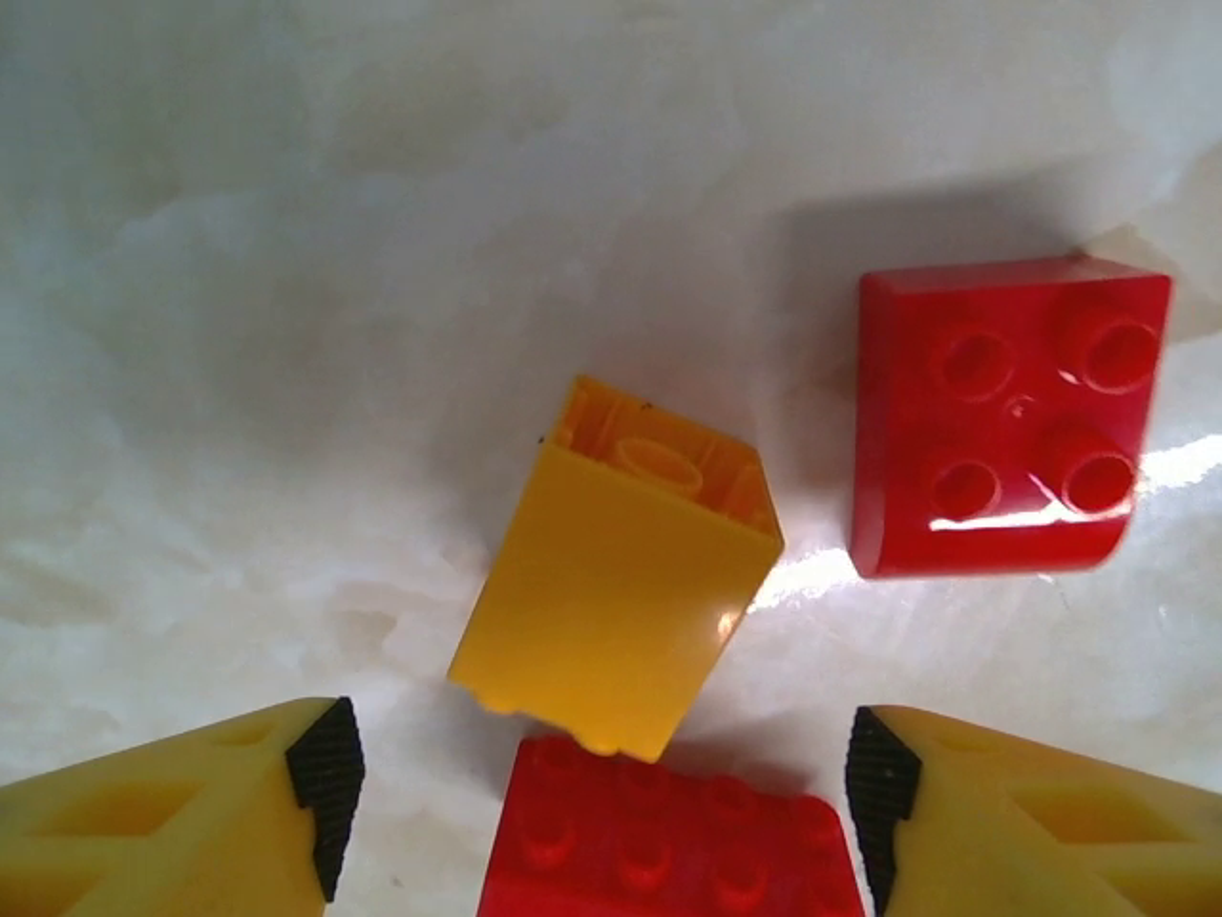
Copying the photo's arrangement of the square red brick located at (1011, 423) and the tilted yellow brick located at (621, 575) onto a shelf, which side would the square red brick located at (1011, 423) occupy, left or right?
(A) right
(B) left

(A) right

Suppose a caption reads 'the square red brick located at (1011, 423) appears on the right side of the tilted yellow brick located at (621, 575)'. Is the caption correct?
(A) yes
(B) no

(A) yes

